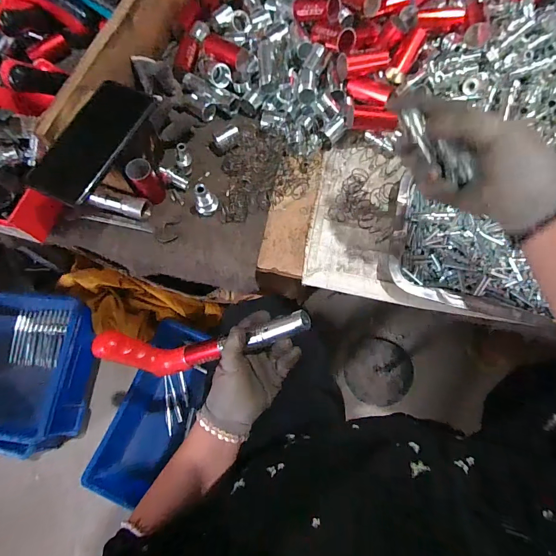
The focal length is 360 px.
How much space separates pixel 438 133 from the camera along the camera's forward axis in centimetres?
30.5

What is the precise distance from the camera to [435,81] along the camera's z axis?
467mm

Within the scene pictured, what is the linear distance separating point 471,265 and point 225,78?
43.2 cm

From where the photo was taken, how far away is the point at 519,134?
0.900ft

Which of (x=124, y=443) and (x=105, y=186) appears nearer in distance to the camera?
(x=105, y=186)

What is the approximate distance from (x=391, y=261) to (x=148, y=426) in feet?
2.618

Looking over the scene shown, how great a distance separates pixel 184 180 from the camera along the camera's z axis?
0.484 meters

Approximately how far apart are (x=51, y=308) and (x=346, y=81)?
2.714ft

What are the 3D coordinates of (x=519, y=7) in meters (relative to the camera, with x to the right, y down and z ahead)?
(0.330, -0.369, 0.487)

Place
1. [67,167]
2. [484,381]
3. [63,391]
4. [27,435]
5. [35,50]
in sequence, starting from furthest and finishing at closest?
[484,381] → [27,435] → [63,391] → [35,50] → [67,167]

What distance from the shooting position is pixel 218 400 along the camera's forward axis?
1.424 ft

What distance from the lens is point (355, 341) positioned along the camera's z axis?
3.251 feet

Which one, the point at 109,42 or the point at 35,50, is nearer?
the point at 109,42

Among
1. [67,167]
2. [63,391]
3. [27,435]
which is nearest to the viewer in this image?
[67,167]

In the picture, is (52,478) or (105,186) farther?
(52,478)

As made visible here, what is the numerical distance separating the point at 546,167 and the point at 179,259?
405 millimetres

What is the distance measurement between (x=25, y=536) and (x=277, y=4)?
1.253 metres

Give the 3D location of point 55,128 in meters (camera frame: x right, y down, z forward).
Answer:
(-0.261, -0.175, 0.416)

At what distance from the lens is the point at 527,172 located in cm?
28.4

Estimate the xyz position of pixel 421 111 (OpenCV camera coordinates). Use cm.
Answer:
(13.2, -15.3, 32.7)

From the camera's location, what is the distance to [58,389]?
0.723 m

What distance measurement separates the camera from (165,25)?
563 mm

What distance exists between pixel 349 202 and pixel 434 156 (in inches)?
5.75
